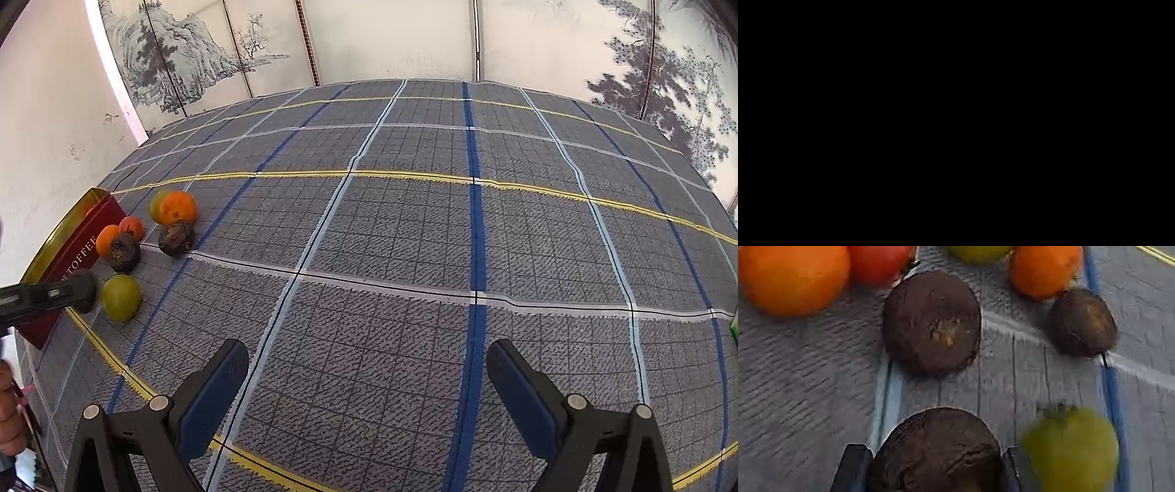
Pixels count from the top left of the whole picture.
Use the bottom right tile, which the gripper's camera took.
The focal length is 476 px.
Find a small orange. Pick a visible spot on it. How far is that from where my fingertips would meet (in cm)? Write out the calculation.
Where the fingertips would meet: pixel (932, 459), depth ≈ 13.1 cm
Small orange: pixel (1044, 260), depth ≈ 19.5 cm
Ahead = object depth - fingertip depth = 19.5 - 13.1 = 6.4 cm
Right of the fingertips ≈ 4.7 cm
Down from the fingertips ≈ -6.7 cm
Straight-line distance = sqrt(ahead^2 + right^2 + down^2) = sqrt(6.4^2 + 4.7^2 + (-6.7)^2) = 10.4 cm
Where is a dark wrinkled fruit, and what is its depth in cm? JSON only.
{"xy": [937, 483], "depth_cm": 10.5}
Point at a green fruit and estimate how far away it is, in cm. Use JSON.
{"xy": [1071, 453], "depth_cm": 14.9}
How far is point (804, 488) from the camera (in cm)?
13.9
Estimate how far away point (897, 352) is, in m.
0.16
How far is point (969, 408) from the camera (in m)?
0.18
